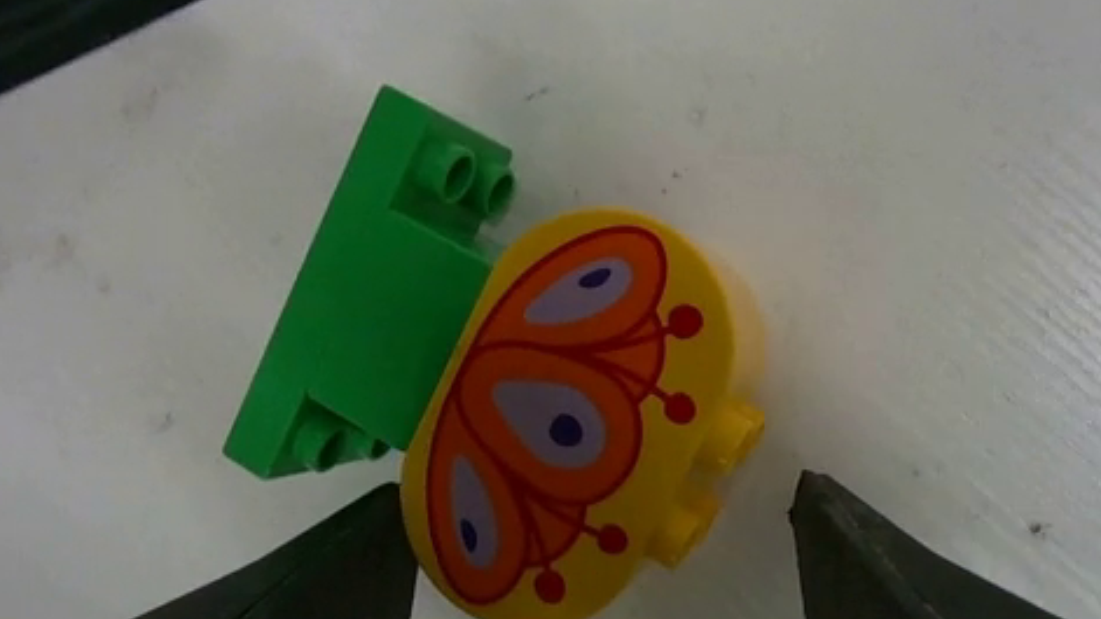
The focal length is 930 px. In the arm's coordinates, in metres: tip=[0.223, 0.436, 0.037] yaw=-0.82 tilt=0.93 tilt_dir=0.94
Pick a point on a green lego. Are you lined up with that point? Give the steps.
Green lego: pixel (365, 316)
Spot straight below the gripper: (605, 499)
Gap right in the image ≈ -0.031 m
Gap up in the image ≈ 0.029 m
Image right, in the arm's axes = (cos(yaw), sin(yaw)) = (cos(-0.82), sin(-0.82)) = (0.682, -0.731)
Image up, in the arm's axes = (-sin(yaw), cos(yaw)) = (0.731, 0.682)
Move = gap right × image right + gap up × image up = -0.031 × (0.682, -0.731) + 0.029 × (0.731, 0.682) = (0.000, 0.042) m
New position = tip + move = (0.223, 0.436) + (0.000, 0.042) = (0.223, 0.478) m
Distance to move = √(0.000² + 0.042²) = 0.042 m
Lined up (within 0.02 m)? 0.042 ≥ 0.02, so no
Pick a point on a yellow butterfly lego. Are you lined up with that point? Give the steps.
Yellow butterfly lego: pixel (564, 421)
Spot straight below the gripper: (605, 499)
Gap right in the image ≈ 0.000 m
Gap up in the image ≈ 0.012 m
Image right, in the arm's axes = (cos(yaw), sin(yaw)) = (cos(-0.82), sin(-0.82)) = (0.682, -0.731)
Image up, in the arm's axes = (-sin(yaw), cos(yaw)) = (0.731, 0.682)
Move = gap right × image right + gap up × image up = 0.000 × (0.682, -0.731) + 0.012 × (0.731, 0.682) = (0.009, 0.008) m
New position = tip + move = (0.223, 0.436) + (0.009, 0.008) = (0.232, 0.444) m
Distance to move = √(0.009² + 0.008²) = 0.012 m
Lined up (within 0.02 m)? 0.012 < 0.02, so yes
